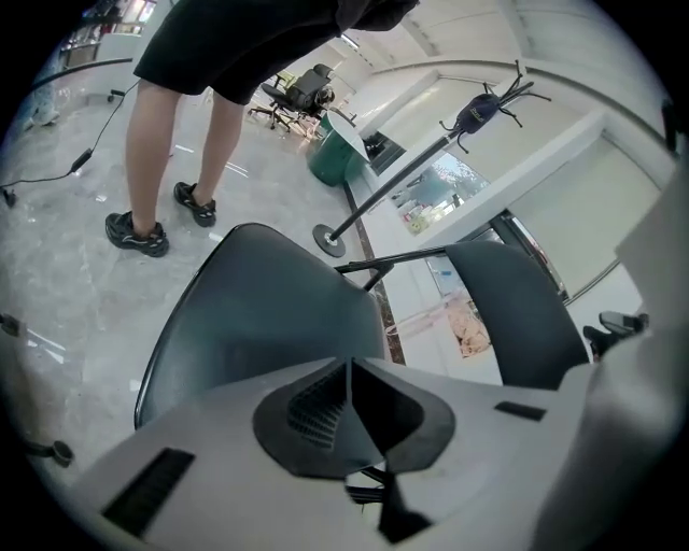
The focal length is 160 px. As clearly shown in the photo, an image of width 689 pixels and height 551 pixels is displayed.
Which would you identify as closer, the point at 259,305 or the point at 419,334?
the point at 259,305

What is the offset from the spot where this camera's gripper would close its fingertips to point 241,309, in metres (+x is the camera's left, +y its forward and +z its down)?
(0.152, 0.087, -0.009)

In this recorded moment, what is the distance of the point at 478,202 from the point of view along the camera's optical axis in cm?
83.4

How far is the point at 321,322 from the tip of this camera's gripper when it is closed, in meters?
0.189

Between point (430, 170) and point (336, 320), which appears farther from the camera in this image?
point (430, 170)

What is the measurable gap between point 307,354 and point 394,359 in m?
0.957

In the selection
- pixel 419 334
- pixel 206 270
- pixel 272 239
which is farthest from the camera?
pixel 419 334

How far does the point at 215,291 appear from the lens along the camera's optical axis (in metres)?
0.180

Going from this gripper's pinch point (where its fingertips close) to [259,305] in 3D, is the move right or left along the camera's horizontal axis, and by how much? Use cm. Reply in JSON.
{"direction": "left", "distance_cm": 13.6}

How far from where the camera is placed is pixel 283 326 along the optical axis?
0.231 meters

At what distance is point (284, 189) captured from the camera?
3.719 ft

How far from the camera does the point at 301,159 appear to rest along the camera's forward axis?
1.711 metres

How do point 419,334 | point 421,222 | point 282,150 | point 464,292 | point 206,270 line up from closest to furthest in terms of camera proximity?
point 206,270
point 464,292
point 419,334
point 421,222
point 282,150

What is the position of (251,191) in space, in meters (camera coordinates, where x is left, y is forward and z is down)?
(0.610, 0.875, -0.546)

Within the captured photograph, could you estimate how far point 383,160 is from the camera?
6.851ft

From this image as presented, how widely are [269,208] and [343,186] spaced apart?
5.199 ft

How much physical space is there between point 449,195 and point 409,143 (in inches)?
39.43

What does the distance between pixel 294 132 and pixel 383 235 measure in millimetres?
2496

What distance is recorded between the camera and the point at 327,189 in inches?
68.23

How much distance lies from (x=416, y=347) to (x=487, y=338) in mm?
426

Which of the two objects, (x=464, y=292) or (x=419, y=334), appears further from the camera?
(x=419, y=334)

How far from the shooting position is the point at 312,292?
1.005 ft

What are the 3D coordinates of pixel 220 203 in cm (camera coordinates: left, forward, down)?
(65.6, 67.1, -37.6)

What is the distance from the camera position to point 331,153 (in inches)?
59.07

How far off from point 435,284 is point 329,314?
3.010ft

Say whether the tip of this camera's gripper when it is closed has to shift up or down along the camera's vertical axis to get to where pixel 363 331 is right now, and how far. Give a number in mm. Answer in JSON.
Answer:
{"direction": "down", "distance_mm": 72}

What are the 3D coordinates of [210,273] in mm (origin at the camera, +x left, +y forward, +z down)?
(186, 183, -4)
